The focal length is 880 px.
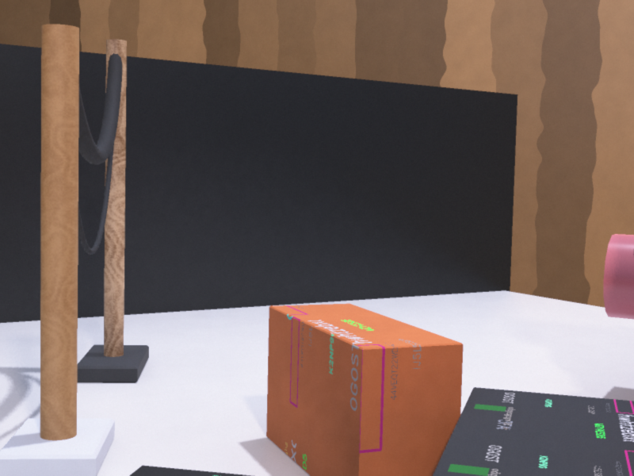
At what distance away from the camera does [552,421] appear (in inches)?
18.22

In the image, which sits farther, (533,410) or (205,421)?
(205,421)

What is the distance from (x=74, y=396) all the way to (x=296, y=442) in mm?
146

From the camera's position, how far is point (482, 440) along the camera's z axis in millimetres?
426

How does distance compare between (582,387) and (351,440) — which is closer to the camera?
(351,440)

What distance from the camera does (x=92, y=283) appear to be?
1131 mm

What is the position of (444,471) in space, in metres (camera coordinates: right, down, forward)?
(0.055, 0.100, 0.379)

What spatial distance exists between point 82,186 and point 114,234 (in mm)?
329

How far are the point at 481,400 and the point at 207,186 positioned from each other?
2.499 ft

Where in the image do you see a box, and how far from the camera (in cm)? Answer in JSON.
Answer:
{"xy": [360, 391], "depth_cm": 47.8}

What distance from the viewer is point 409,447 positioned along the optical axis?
0.490 m

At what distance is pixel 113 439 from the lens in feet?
2.023

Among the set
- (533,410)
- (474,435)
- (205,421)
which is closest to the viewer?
(474,435)

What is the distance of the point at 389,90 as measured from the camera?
136.0 cm

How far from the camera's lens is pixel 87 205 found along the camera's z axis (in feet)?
3.678

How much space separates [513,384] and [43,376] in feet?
1.441

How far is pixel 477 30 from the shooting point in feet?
9.214

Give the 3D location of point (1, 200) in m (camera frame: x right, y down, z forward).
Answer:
(-0.381, -0.045, 1.064)
